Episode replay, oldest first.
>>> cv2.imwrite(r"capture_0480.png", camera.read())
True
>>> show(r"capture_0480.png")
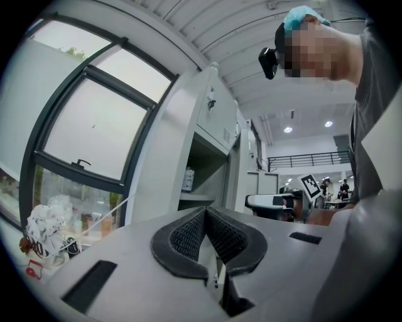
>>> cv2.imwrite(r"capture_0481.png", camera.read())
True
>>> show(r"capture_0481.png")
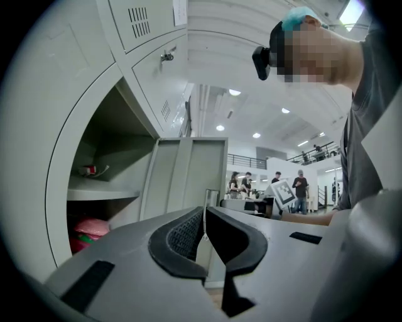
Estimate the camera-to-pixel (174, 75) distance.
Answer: 29.4 cm
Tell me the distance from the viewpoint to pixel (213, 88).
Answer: 338.4 cm
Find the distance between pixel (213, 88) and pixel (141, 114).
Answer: 439.4 cm
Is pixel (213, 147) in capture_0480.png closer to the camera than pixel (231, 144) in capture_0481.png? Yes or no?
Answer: yes
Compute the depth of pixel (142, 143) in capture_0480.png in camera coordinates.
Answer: 76.5 cm
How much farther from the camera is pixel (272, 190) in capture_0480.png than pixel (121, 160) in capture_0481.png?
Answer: 27.8 cm
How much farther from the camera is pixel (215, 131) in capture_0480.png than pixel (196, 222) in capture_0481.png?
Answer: 31.4 cm
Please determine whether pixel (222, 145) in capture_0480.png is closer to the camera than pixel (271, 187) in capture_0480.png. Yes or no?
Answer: yes
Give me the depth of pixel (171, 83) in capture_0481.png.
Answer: 29.7 cm
